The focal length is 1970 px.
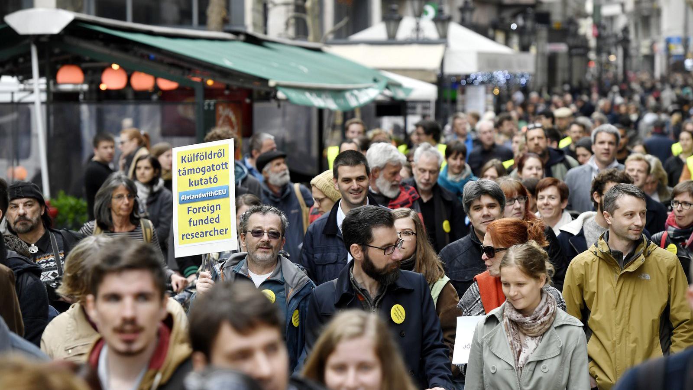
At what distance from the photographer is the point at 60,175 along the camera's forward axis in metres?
28.0

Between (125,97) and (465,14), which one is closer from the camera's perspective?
(125,97)

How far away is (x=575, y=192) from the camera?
20687 mm

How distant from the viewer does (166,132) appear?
28.2 meters

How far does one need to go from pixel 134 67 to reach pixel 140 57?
0.66 m

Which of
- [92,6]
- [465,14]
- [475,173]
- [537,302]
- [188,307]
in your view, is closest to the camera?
[537,302]

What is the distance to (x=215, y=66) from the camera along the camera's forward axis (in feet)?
90.1

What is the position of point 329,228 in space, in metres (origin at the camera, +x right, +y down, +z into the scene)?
(-0.12, 0.24, 14.11)

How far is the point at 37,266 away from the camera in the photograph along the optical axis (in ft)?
38.9

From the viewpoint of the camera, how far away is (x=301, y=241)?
18937 millimetres

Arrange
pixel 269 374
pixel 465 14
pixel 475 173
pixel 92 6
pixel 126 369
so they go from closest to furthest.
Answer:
pixel 269 374, pixel 126 369, pixel 475 173, pixel 92 6, pixel 465 14

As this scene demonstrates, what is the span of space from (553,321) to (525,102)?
61794 millimetres

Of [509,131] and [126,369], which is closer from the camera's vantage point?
[126,369]

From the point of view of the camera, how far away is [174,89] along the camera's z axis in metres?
31.2

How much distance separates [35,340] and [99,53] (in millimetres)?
14984

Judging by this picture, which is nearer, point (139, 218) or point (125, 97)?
point (139, 218)

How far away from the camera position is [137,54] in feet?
88.8

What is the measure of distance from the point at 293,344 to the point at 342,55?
3493cm

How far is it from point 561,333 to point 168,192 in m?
9.90

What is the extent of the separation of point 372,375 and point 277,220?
551 cm

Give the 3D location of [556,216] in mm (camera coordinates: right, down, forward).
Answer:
(1786, 186, 16734)

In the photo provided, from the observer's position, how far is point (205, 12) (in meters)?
50.6

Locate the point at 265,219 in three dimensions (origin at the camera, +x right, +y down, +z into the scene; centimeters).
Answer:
(-50, 15, 1222)
